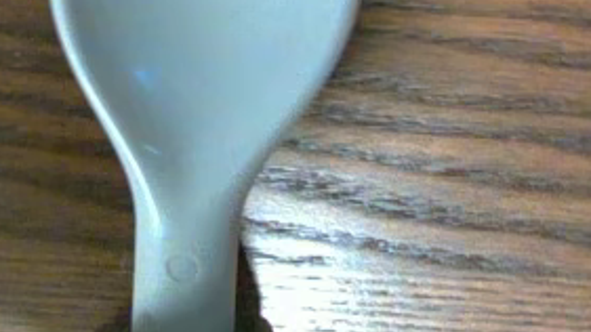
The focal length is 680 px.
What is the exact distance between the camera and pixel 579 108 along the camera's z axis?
9.6 centimetres

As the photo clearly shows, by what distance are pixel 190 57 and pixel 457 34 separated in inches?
1.31

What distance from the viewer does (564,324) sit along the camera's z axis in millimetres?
111

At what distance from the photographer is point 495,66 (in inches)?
3.59

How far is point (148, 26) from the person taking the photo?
0.076 m

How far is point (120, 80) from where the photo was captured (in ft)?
0.255

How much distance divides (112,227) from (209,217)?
0.014 meters

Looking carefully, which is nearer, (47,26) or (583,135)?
(47,26)

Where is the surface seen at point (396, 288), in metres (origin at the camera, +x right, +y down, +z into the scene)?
(0.013, 0.017, 0.102)

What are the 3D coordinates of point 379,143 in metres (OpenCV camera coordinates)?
(0.010, -0.003, 0.092)

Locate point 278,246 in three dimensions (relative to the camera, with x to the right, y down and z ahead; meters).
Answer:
(-0.003, 0.011, 0.095)

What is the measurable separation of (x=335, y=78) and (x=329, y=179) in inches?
0.54

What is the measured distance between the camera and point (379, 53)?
87 mm

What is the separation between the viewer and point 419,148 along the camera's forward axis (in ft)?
0.307

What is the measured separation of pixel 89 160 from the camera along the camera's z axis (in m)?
0.084

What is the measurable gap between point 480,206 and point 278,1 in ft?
0.136

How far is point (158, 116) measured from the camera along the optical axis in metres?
0.080

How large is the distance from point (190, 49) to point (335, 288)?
41mm
